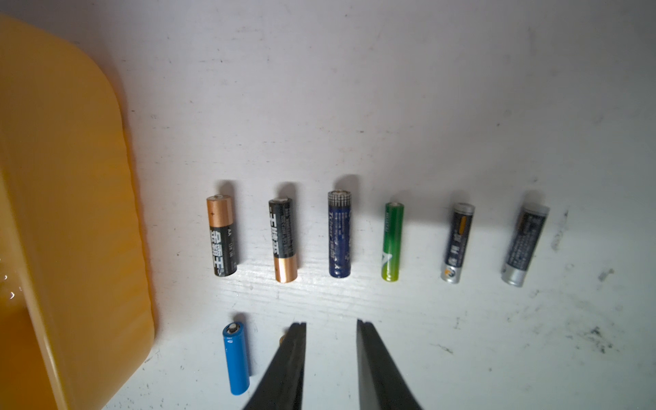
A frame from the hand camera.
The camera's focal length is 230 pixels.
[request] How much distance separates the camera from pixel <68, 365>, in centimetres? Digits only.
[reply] 11.5
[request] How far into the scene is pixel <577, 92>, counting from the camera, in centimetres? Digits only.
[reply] 10.8
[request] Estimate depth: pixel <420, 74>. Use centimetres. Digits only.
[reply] 11.6
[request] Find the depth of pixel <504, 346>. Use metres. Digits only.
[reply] 0.141
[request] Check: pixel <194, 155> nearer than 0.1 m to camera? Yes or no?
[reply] no
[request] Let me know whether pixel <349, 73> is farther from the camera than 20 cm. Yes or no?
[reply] no
